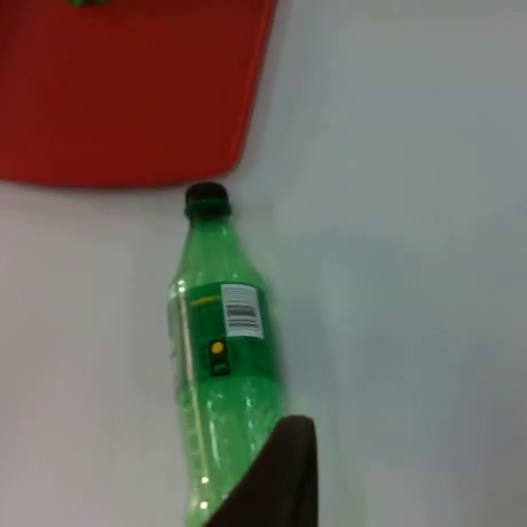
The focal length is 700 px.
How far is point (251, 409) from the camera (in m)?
0.383
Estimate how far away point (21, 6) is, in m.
0.592
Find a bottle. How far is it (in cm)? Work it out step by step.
Position in the image: (225, 354)
Opposite edges: (172, 357), (274, 348)
Apparent size = √((274 − 172)² + (357 − 348)²) = 102 px
Actual size ≈ 5.8 cm
Distance = focal length × actual size / apparent size = 700 × 5.8 / 102 = 39.8 cm
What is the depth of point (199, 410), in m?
0.378
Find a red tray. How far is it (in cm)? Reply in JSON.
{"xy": [125, 92], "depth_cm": 54.2}
